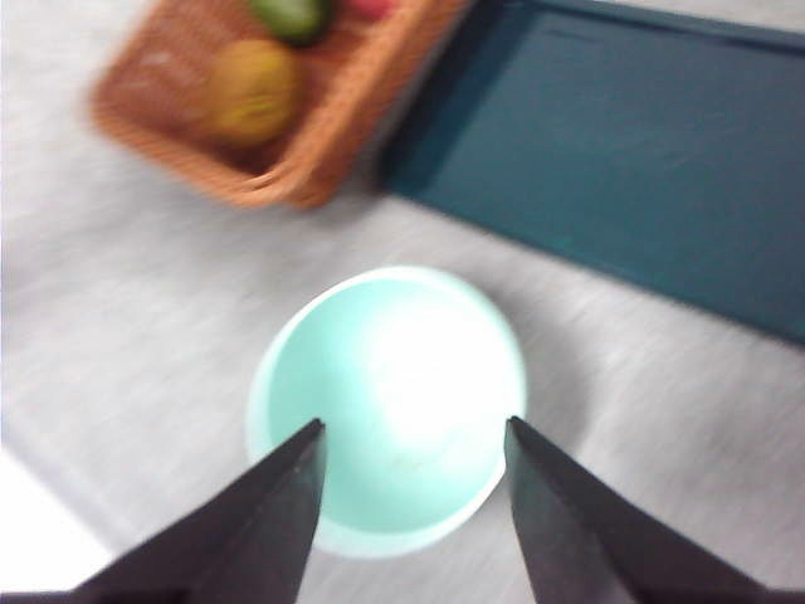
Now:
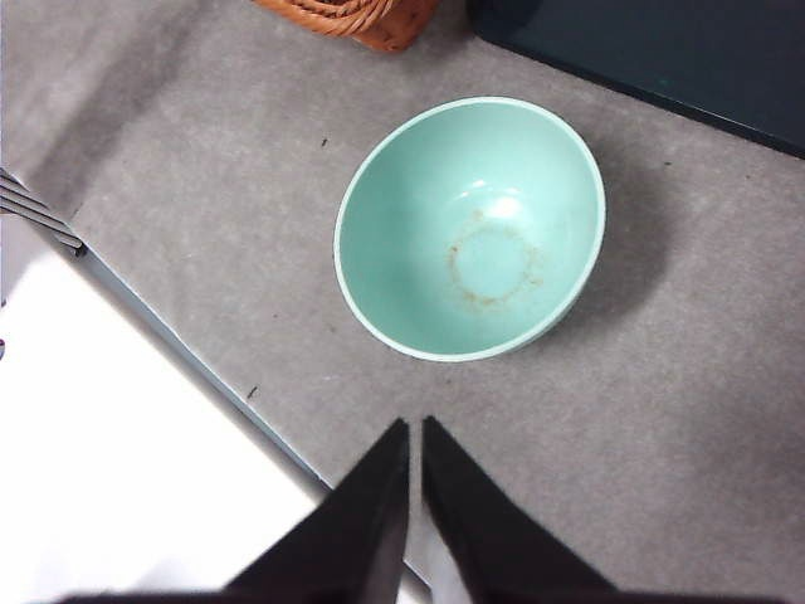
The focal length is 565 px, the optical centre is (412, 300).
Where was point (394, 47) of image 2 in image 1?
[311, 204]
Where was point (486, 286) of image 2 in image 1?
[413, 447]
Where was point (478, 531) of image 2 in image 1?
on the gripper
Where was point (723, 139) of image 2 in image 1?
[626, 293]
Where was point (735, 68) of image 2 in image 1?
[629, 226]
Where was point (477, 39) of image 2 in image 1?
[395, 194]
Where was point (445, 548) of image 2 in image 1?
on the gripper
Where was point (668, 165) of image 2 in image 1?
[578, 319]
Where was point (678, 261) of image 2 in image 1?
[598, 416]
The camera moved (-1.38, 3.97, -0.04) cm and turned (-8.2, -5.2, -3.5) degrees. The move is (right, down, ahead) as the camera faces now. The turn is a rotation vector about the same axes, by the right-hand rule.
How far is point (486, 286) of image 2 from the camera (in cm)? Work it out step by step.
In image 1: (413, 447)
Lens distortion: small
Corrected for the turn = (413, 447) rotated by (8.2, 5.2, 3.5) degrees = (457, 365)
Disparity in y = 365 - 286 = 79 px
Pixels from centre = 365 - 300 = 65 px
Depth = (focal length * move down - pixels from centre * move ahead) / disparity = (565 * 3.97 - 65 * (-0.04)) / 79 = (2243.05 - (-2.6)) / 79 = 2245.65 / 79 = 28.4 cm
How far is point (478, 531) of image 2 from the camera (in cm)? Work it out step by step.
In image 1: it moves with the camera, so can't triangulate
Depth ~ 7.7 cm
